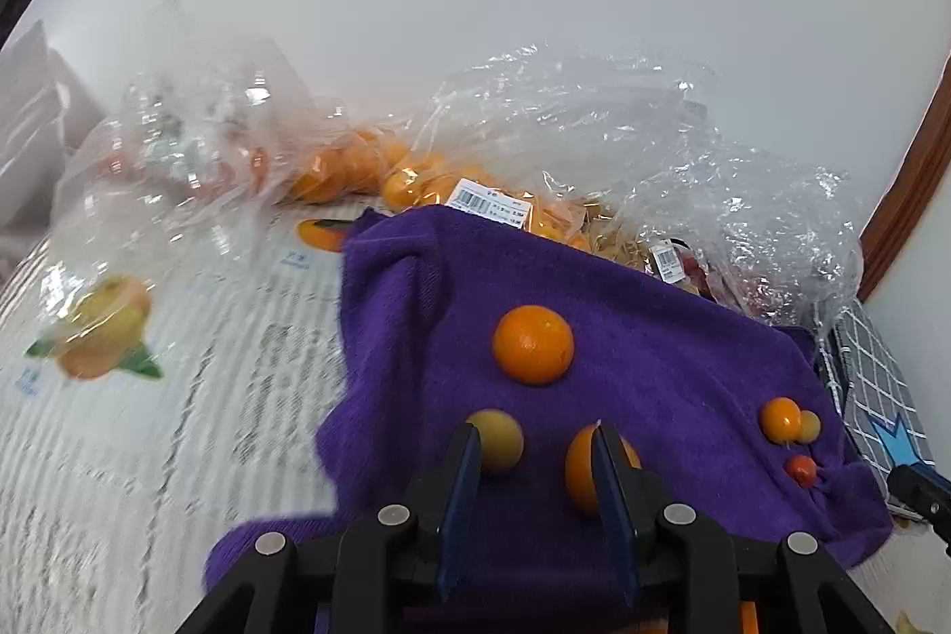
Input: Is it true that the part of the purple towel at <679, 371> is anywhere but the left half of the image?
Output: yes
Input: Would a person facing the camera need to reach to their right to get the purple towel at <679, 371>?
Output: no
